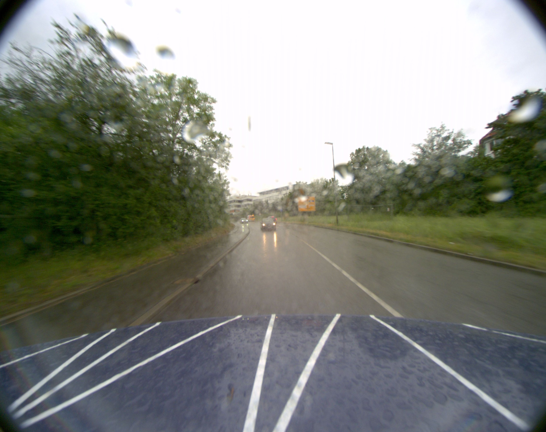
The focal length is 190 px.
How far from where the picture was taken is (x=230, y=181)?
2937cm

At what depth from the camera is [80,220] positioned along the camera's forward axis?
7.46m

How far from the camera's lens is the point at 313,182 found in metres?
70.0

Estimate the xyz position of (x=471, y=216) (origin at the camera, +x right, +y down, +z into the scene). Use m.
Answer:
(17.25, -0.13, 16.73)

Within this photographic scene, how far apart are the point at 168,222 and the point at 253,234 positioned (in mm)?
10852

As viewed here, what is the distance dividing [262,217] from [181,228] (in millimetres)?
65020

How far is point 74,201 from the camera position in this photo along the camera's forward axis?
7.82 metres

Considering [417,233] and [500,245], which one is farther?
[417,233]

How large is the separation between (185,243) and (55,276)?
5479 millimetres

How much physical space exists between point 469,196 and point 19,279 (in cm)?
3008

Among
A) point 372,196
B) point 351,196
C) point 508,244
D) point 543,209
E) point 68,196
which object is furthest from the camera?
point 351,196

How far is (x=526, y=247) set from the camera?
17.1ft

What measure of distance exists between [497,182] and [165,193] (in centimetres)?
2677

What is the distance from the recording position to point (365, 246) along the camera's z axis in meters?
9.17

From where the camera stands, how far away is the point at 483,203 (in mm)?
17470

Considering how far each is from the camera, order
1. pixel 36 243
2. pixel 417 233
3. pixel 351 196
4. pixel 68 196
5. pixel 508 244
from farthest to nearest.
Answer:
pixel 351 196, pixel 417 233, pixel 36 243, pixel 68 196, pixel 508 244

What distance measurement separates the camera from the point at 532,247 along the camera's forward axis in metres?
5.12

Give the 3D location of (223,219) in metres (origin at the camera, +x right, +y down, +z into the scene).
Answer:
(-6.23, 0.15, 23.43)

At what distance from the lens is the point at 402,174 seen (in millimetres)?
27086

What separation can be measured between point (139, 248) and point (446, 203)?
2886 centimetres

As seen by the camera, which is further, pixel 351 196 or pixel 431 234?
pixel 351 196

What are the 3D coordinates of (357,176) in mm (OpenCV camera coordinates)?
(16676, -8193, 38074)

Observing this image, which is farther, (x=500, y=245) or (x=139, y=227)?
(x=139, y=227)
